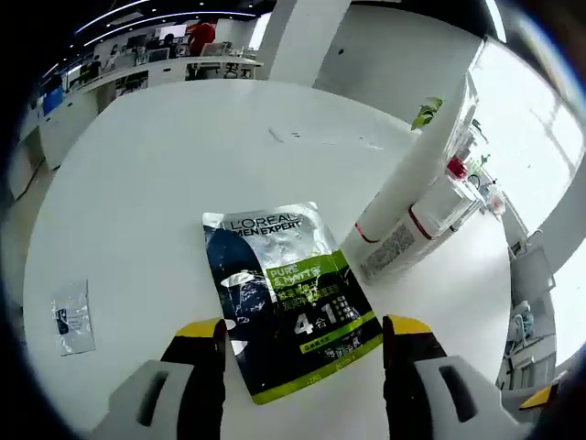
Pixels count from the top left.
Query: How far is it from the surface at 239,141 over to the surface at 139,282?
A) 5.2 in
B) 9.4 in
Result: B)
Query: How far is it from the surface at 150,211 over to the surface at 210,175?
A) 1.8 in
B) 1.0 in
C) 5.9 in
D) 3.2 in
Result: D)
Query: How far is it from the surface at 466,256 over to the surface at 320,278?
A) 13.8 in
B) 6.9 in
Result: A)
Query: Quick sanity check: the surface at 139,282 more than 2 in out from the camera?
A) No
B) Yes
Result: B)
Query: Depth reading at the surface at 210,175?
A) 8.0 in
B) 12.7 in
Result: A)
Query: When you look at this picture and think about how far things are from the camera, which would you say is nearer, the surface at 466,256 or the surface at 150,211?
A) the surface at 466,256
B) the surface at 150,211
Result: B)
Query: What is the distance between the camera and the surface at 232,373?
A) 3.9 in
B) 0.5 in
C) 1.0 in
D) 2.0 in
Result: A)
